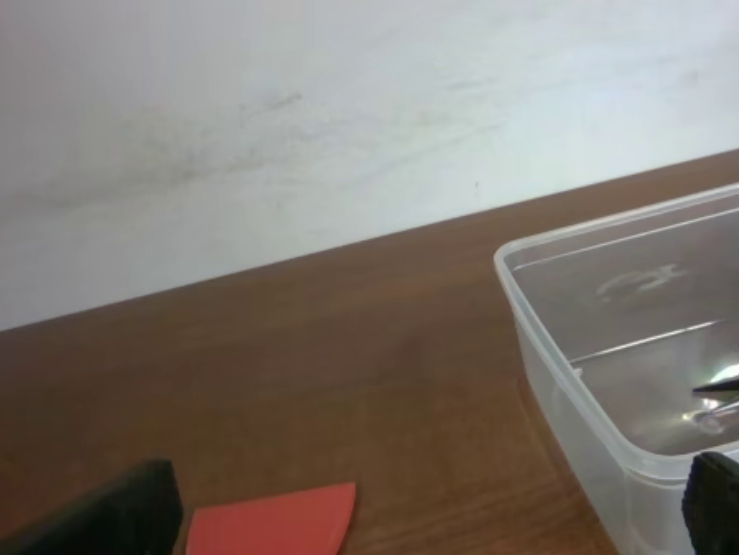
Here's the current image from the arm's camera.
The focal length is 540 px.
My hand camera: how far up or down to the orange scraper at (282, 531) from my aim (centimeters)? 17.1 cm down
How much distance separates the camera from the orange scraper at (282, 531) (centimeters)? 29.0 cm
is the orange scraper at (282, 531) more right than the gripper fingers No
